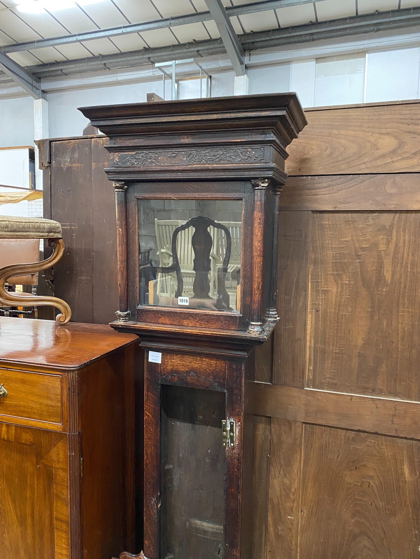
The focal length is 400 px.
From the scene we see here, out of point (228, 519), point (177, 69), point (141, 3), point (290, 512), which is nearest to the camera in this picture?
point (228, 519)

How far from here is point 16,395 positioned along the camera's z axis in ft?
3.90

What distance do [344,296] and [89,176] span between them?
3.32ft

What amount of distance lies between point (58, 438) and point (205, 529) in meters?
0.54

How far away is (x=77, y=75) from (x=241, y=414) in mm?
4654

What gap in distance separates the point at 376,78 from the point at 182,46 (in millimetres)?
1796

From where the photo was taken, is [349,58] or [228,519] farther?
[349,58]

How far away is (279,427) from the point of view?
53.6 inches

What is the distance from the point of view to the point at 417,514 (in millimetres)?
1244

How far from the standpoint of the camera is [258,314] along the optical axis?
3.20ft

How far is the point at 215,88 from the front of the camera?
3980mm

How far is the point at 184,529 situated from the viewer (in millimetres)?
1265

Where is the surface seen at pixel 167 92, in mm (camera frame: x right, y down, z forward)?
(-423, -1854, 3961)

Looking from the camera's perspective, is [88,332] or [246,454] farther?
[88,332]

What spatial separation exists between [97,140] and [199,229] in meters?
0.70

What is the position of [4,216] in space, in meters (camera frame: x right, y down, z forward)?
(-0.67, -0.21, 1.31)

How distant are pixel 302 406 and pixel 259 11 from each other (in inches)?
124

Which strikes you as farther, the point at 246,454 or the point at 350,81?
the point at 350,81

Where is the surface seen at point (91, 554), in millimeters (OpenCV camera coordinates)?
(-364, 846, 1229)

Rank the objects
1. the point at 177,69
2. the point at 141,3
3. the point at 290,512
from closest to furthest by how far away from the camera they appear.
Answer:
the point at 290,512 → the point at 141,3 → the point at 177,69

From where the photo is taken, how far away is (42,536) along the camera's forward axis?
4.00 feet

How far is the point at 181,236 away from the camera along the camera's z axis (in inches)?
41.2

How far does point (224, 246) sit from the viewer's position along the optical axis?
1019mm
